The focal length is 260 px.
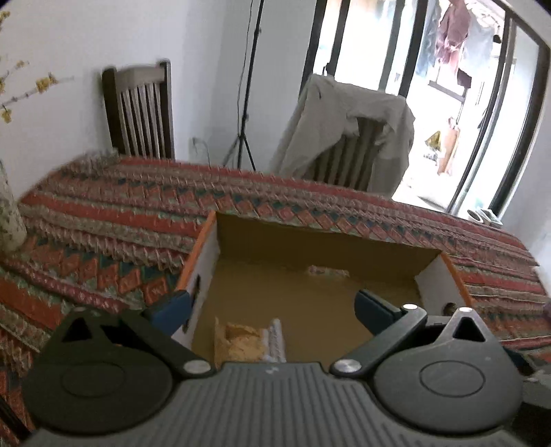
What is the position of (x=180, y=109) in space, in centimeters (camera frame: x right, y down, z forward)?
(-47.5, -61.0, 115.3)

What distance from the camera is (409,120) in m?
0.895

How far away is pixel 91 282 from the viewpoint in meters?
0.263

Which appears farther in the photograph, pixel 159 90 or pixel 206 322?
pixel 159 90

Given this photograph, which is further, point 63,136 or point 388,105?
point 388,105

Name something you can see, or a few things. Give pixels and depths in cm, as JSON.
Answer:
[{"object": "box", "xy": [220, 261], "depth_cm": 33.5}, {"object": "chair", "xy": [139, 113], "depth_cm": 74.9}, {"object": "packet", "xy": [248, 342], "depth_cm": 22.2}, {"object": "tabletop", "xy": [103, 220], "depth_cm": 35.9}]

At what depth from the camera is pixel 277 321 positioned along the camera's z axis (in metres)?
0.255

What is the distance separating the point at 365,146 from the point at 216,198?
0.808 meters

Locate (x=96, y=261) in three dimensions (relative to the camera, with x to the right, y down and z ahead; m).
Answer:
(-0.243, 0.044, 0.292)

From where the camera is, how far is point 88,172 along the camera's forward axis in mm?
466

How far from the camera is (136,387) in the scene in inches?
1.79

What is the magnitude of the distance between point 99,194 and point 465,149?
390.4 cm

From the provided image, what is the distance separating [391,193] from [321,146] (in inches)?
15.02

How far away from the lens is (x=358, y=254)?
33.1 centimetres

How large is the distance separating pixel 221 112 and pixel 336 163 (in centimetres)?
100.1

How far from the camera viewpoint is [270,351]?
220 mm

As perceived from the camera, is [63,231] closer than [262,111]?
Yes

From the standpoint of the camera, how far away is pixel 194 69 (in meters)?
1.153
